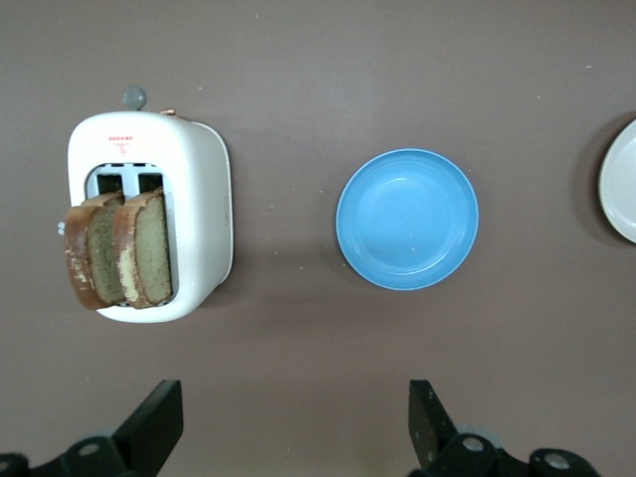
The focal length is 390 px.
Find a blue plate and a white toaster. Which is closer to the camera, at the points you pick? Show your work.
Blue plate: at (406, 220), depth ≈ 55.0 cm
White toaster: at (194, 220), depth ≈ 40.1 cm
Compare the depths: 40.1 < 55.0
Answer: white toaster
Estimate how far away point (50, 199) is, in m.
0.547
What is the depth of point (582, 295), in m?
0.580
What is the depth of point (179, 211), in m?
0.393
